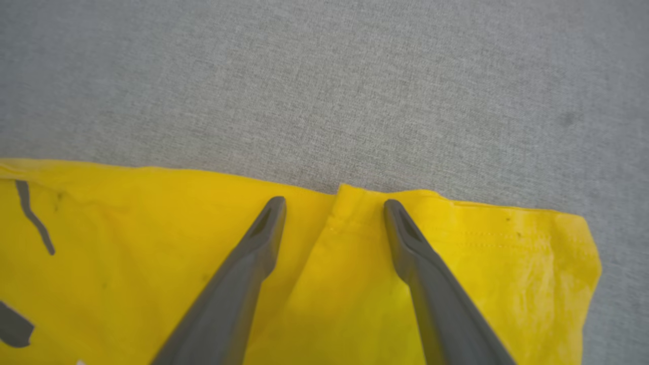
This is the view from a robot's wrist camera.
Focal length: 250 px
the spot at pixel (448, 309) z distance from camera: 63 mm
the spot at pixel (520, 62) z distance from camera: 141 mm
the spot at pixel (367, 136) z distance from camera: 127 mm
